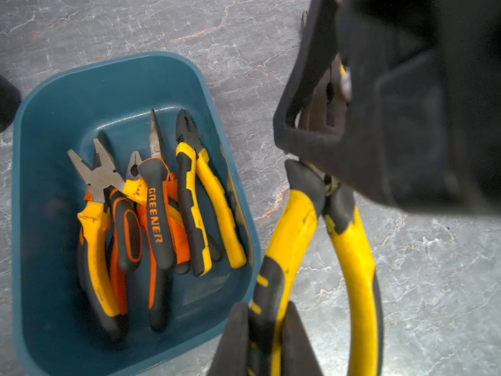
Is the gripper pointing at the boxed pliers at 155,211 tightly enough, meaning within 5.1 centimeters? (Y/N) N
Robot: what's my move to the teal storage box at 36,162 in my own frame, on all axes in centimeters? A rough figure will do. left 19, up 2 and forward 12
Would moving the gripper 6 centimeters in its pointing direction leave it still before the boxed pliers at 155,211? (Y/N) Y
